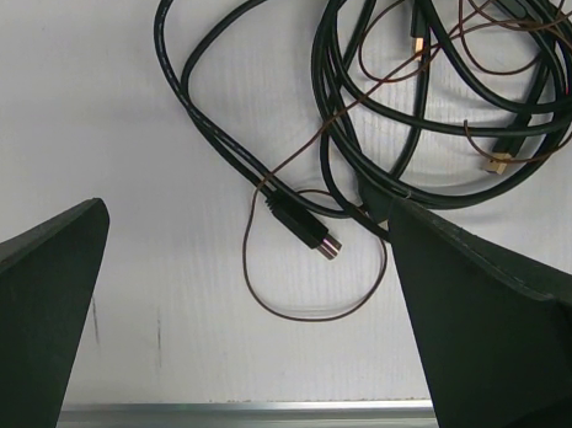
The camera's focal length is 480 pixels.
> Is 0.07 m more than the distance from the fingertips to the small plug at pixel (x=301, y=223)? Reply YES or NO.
NO
